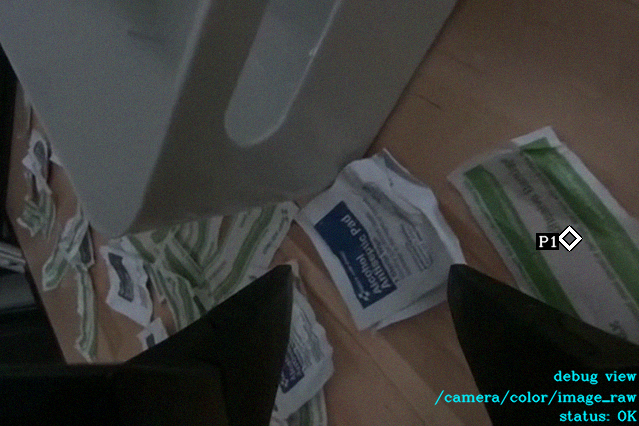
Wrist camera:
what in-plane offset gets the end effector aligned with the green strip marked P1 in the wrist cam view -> Move the gripper 2.0in to the right and 0.5in up.
